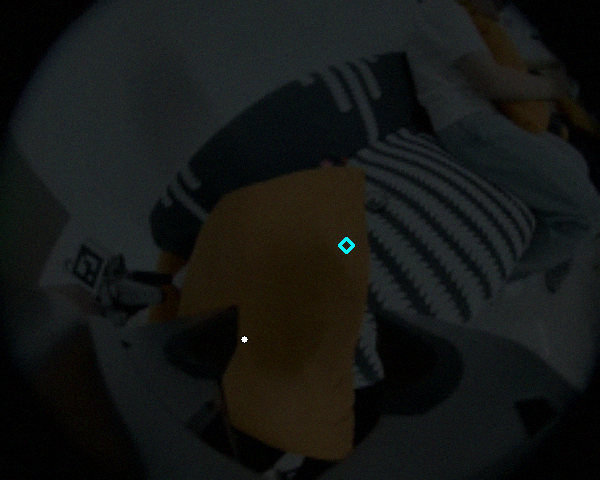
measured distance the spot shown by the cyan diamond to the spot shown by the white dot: 19.1 cm
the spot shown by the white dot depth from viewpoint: 15.9 cm
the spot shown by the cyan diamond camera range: 19.2 cm
